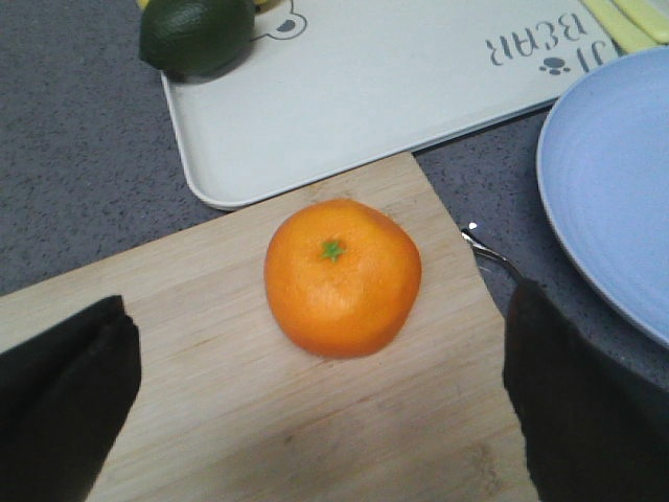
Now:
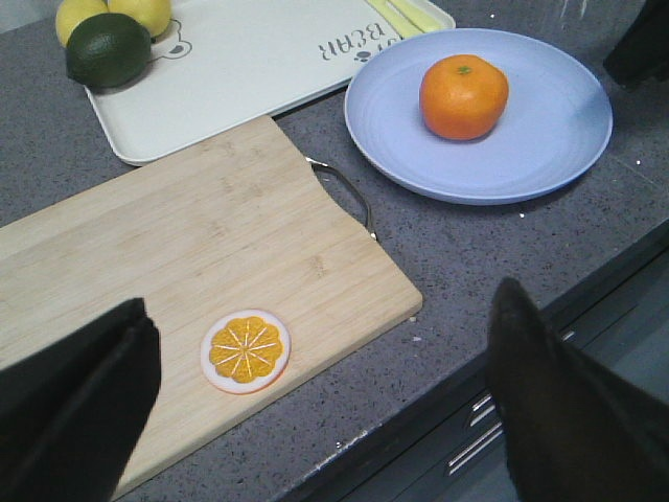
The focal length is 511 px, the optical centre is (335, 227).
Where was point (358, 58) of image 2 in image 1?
[545, 67]
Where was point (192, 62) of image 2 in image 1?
[306, 47]
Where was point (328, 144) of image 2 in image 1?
[496, 210]
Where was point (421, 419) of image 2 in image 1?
out of view
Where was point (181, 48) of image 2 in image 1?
[292, 25]
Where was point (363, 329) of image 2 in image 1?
out of view
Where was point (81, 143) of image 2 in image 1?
[146, 156]
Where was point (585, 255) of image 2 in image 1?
out of view
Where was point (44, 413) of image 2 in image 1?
on the gripper
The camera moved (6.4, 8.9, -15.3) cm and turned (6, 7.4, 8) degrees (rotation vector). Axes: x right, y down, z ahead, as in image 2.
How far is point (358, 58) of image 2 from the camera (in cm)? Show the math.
Match in image 1: (545, 67)
Lens distortion: small
Corrected for the turn = (545, 67) rotated by (-6, -7.4, -8) degrees = (448, 108)
Shift in x = 448 - 358 = 90 px
Pixels from centre = 448 - 335 = 113 px
Depth = (focal length * move right - pixels from centre * move ahead) / shift = (511 * 6.4 - 113 * (-15.3)) / 90 = (3270.4 - (-1728.9)) / 90 = 4999.3 / 90 = 55.5 cm
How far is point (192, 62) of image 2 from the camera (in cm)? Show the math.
Match in image 1: (306, 47)
Lens distortion: small
Corrected for the turn = (306, 47) rotated by (-6, -7.4, -8) degrees = (220, 113)
Shift in y = 113 - 62 = 51 px
Pixels from centre = 113 - 227 = -114 px
Depth = (focal length * move down - pixels from centre * move ahead) / shift = (511 * 8.9 - (-114) * (-15.3)) / 51 = (4547.9 - 1744.2) / 51 = 2803.7 / 51 = 55.0 cm
